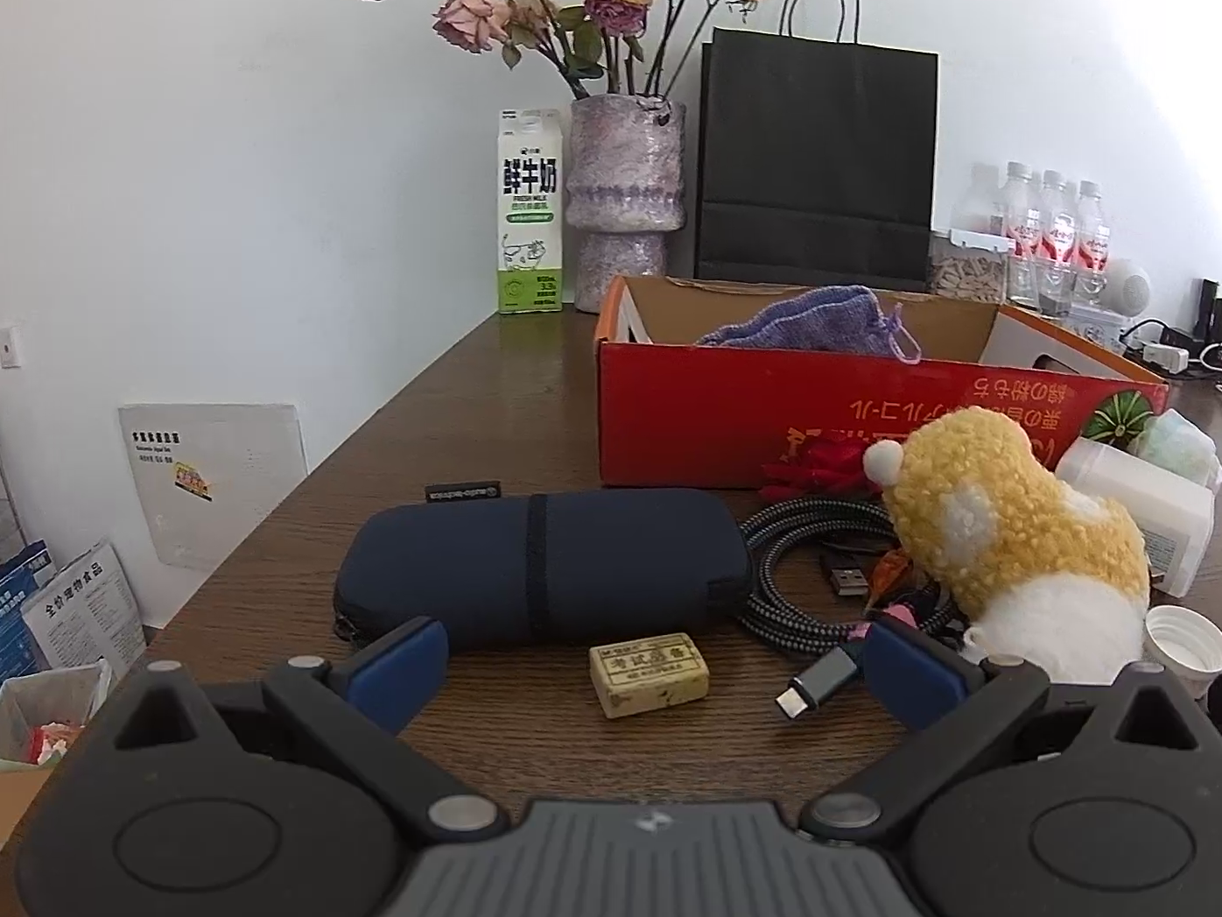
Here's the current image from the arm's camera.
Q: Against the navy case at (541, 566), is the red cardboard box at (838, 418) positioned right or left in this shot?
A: right
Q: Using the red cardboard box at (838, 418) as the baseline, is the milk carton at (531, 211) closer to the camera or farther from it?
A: farther
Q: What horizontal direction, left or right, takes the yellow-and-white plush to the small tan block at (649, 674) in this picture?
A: left
